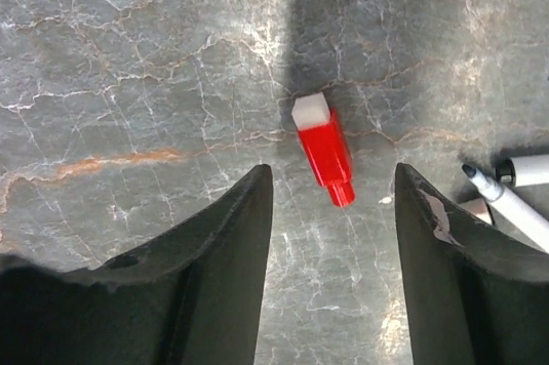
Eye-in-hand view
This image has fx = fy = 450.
(1) Is the width of the red pen located at (320,134) above 0.031 m?
[a] Yes [b] No
Solution: [b]
(2) What's the straight distance from the white pen located at (499,195) over to the red pen located at (320,134)?
[a] 0.130 m [b] 0.068 m
Solution: [b]
(3) Tell me the distance from the viewpoint to the red pen located at (320,134).
[a] 0.146 m [b] 0.210 m
Solution: [a]
